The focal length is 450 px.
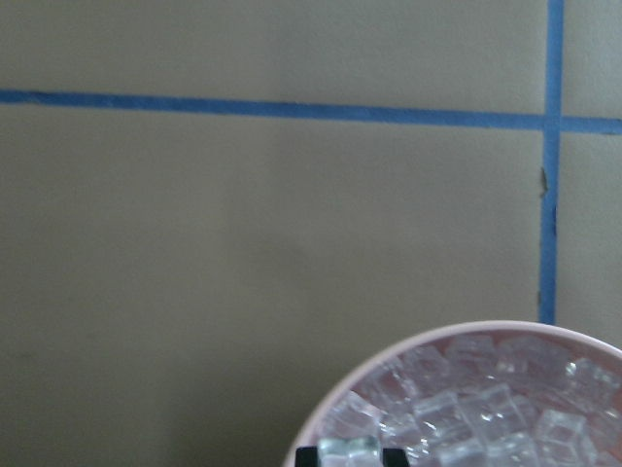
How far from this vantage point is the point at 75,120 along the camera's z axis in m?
0.305

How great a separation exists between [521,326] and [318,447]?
9.9cm

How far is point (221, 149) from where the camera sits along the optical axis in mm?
299

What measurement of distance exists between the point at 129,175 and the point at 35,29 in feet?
0.409

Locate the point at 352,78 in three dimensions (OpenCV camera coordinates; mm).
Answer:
(26, -101, 296)

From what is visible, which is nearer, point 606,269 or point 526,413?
point 526,413

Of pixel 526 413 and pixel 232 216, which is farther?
pixel 232 216

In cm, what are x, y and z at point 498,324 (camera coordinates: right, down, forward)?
(7.7, 3.8, 18.6)

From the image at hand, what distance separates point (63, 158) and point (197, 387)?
0.179 meters

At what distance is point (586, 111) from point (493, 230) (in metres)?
0.097

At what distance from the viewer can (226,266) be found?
0.294 metres

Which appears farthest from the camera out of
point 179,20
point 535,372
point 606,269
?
point 179,20

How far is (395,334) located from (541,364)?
0.298 ft

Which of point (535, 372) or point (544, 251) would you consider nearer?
point (535, 372)

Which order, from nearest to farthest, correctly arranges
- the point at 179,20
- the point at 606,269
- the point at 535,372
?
the point at 535,372 < the point at 606,269 < the point at 179,20

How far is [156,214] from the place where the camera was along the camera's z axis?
29.9cm

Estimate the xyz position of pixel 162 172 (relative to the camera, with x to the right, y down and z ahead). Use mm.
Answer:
(-100, -40, 300)

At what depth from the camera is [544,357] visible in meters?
0.213

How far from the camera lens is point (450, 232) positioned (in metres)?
0.287

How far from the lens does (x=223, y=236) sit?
29.6 centimetres

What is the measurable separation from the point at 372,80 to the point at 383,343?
17.1 cm

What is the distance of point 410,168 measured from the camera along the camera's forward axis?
0.291 metres

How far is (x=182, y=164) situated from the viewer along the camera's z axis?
30.0cm
